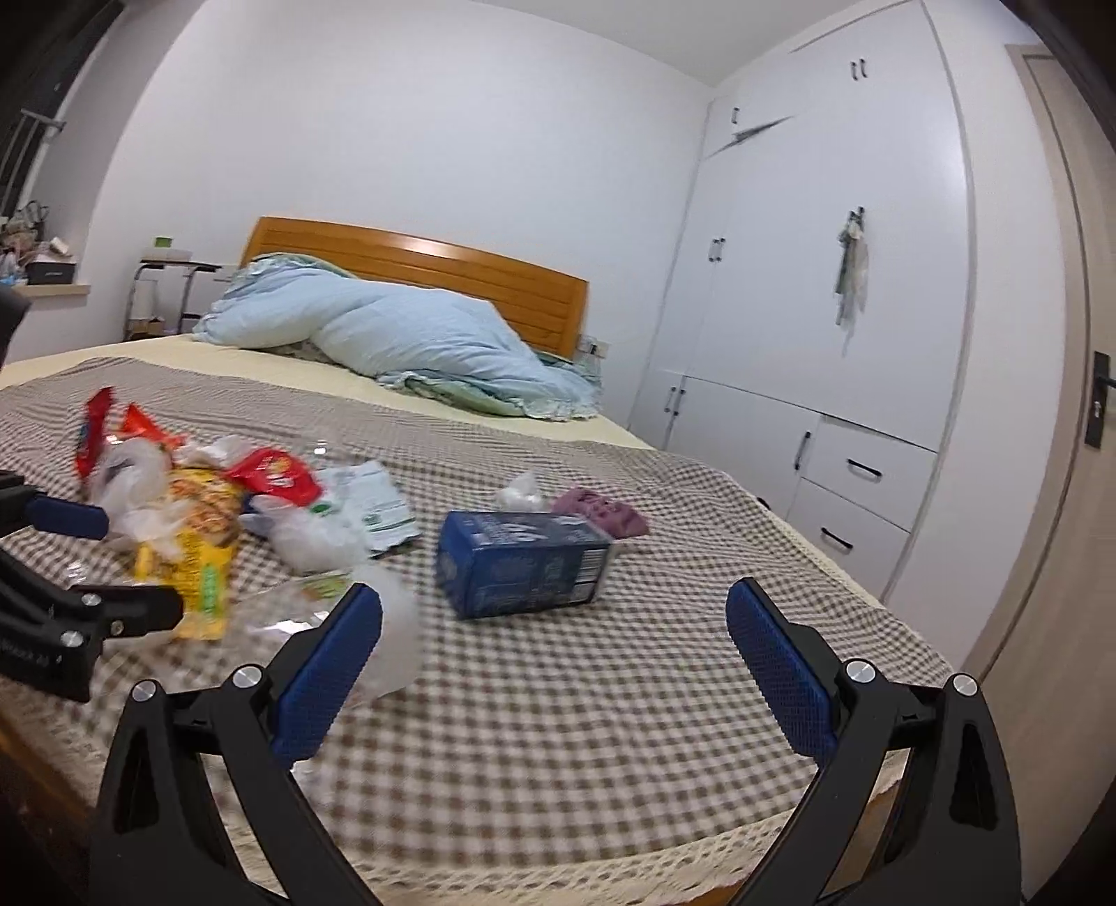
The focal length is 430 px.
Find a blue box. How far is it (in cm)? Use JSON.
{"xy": [497, 561], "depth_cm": 28.9}
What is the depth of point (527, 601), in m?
0.315
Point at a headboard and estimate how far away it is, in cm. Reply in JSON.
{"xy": [536, 300], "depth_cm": 200.7}
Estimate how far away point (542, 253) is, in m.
2.009
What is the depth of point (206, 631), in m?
0.168
